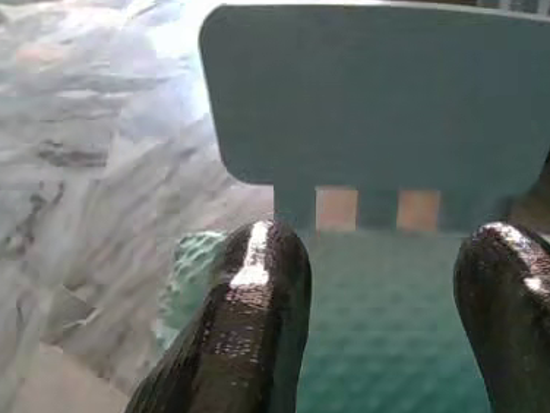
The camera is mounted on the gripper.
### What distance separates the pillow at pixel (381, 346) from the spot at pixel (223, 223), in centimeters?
90.3

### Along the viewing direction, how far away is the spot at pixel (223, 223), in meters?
1.369

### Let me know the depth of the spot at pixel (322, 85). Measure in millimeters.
613

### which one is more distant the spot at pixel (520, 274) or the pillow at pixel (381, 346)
pillow at pixel (381, 346)

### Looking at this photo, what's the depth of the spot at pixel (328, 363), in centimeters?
49.4

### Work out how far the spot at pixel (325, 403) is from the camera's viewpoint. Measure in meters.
0.488

